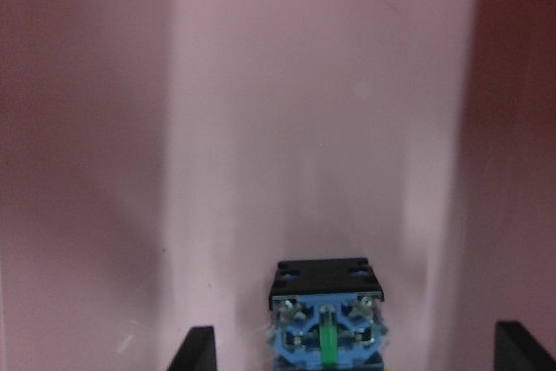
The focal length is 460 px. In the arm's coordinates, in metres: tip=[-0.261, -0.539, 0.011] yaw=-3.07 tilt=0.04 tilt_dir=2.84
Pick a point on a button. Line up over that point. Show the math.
Button: pixel (326, 335)
Going straight down, the gripper lands at: (352, 334)
Offset right in the picture: about -0.010 m
Offset up in the picture: about 0.012 m
Picture right, in the arm's axes = (cos(yaw), sin(yaw)) = (cos(-3.07), sin(-3.07)) = (-0.997, -0.072)
Picture up, in the arm's axes = (-sin(yaw), cos(yaw)) = (0.072, -0.997)
Move = offset right * picture right + offset up * picture up = -0.010 * (-0.997, -0.072) + 0.012 * (0.072, -0.997) = (0.011, -0.011) m
New position = tip + move = (-0.261, -0.539) + (0.011, -0.011) = (-0.250, -0.550) m
Distance to move = sqrt(0.011^2 + (-0.011)^2) = 0.016 m
Lined up before the move (within 0.02 m)? 0.016 < 0.02, so yes
